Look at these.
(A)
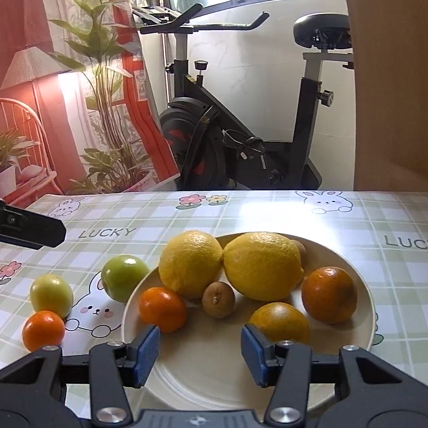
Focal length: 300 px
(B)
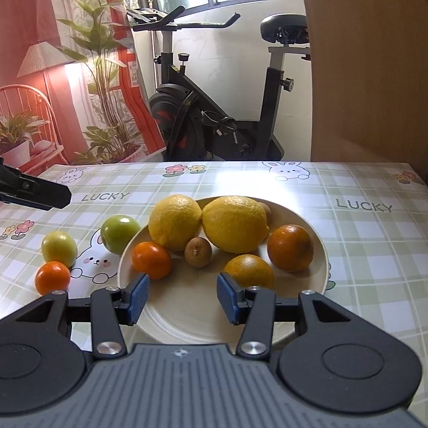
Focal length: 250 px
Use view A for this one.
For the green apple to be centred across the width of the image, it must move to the right.
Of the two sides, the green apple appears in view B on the left.
